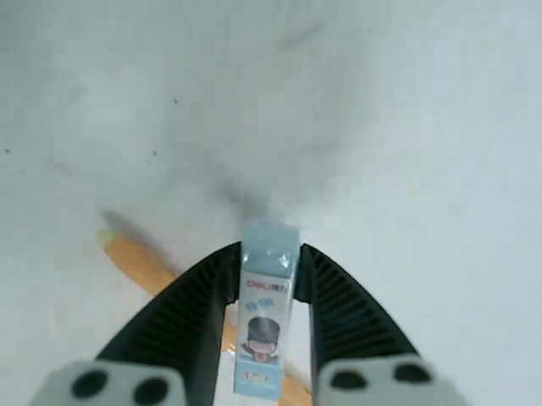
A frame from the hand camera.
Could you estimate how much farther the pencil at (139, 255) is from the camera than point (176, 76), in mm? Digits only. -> 36
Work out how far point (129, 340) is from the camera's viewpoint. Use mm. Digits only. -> 87
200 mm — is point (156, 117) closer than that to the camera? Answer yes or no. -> Yes
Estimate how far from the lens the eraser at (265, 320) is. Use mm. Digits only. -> 129
